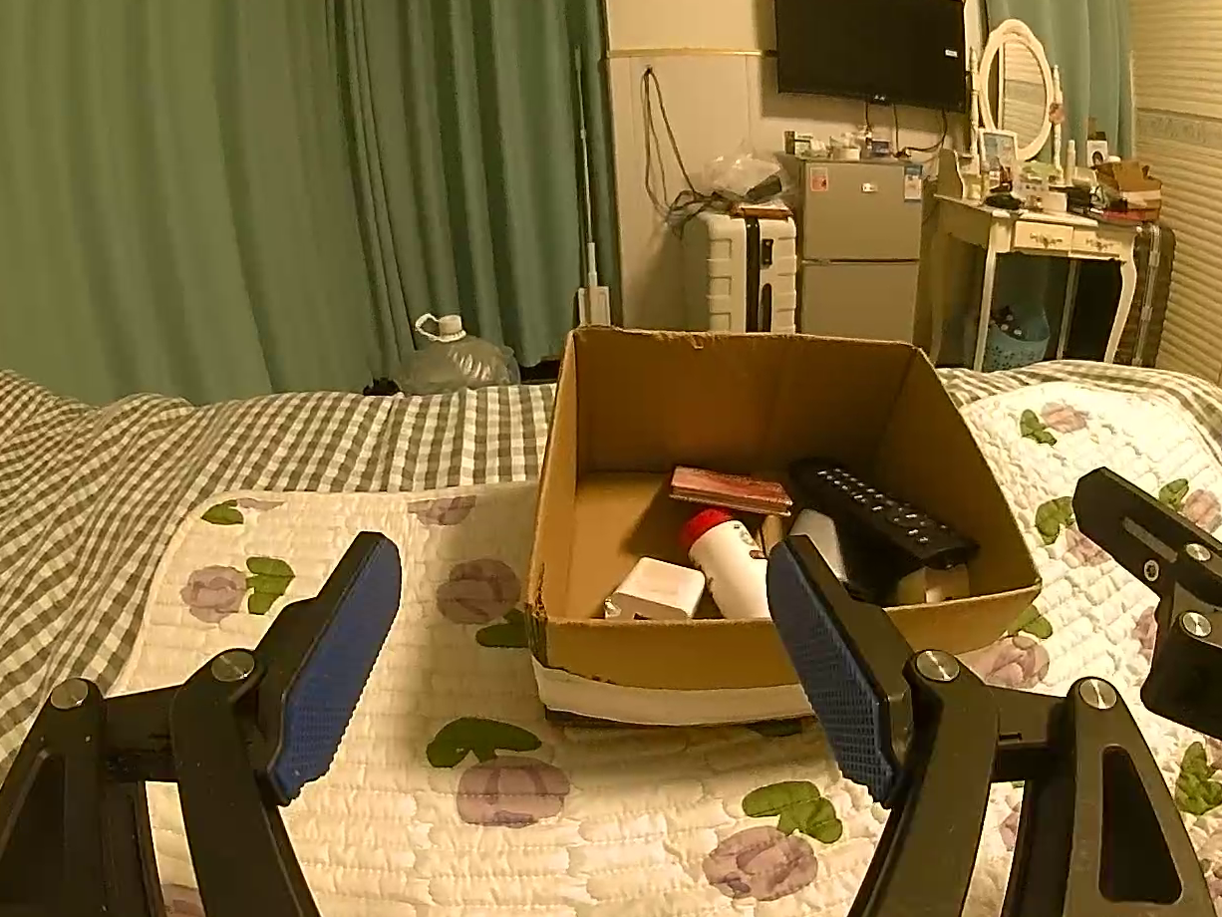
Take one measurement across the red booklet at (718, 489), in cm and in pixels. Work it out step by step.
True size ≈ 7.2 cm
Edge pixels: (668, 482), (791, 501)
Apparent size = √((791 - 668)² + (501 - 482)²) = 124 px
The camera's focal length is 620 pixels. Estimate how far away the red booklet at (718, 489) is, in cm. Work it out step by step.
Distance from the camera = focal length × true size / apparent size = 620 × 7.2 / 124 = 36.0 cm
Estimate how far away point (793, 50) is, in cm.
171.7
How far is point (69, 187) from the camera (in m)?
0.780
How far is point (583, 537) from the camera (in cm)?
35.9
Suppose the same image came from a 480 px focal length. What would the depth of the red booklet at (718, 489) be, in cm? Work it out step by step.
Distance from the camera = focal length × true size / apparent size = 480 × 7.2 / 124 = 27.9 cm
